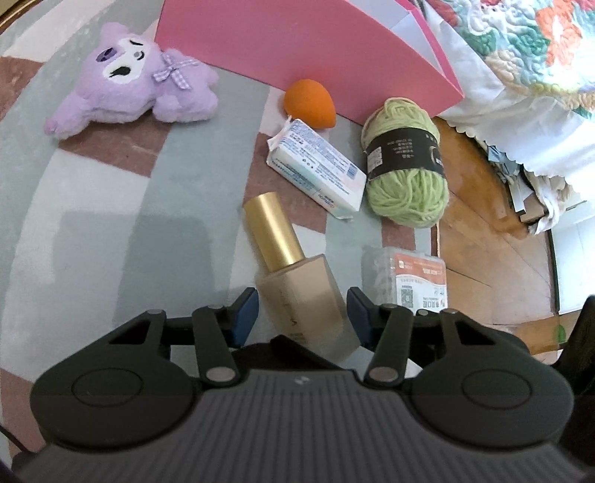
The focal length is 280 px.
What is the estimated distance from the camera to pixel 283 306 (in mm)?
144

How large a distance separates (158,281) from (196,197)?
0.183ft

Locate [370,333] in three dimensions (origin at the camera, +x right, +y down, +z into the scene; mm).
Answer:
(27, 39, 98)

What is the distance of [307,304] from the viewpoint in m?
0.144

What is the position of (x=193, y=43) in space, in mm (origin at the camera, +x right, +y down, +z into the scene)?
(-83, -148, 170)

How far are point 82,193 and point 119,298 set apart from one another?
0.208 ft

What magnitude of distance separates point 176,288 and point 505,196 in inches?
32.26

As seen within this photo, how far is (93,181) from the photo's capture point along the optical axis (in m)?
0.125

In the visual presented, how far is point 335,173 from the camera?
20.2 cm

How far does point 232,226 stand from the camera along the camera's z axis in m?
0.168

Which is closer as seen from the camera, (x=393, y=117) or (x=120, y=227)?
(x=120, y=227)

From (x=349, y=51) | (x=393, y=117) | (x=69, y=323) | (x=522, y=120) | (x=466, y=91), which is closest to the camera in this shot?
(x=69, y=323)

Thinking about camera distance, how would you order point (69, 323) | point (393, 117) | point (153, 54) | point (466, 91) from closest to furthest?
point (69, 323)
point (153, 54)
point (393, 117)
point (466, 91)

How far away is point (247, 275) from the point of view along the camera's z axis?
164 millimetres

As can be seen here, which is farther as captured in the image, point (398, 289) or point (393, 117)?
point (393, 117)

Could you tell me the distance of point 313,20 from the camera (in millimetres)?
158

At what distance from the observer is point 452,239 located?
34.0 cm

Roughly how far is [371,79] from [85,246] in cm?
24.8

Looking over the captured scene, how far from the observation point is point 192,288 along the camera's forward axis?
14.3 centimetres

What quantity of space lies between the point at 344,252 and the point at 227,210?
9.6cm

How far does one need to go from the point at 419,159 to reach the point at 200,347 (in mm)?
203

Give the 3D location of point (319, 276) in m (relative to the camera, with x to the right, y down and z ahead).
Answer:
(0.011, 0.024, 0.149)

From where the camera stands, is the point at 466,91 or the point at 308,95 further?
the point at 466,91
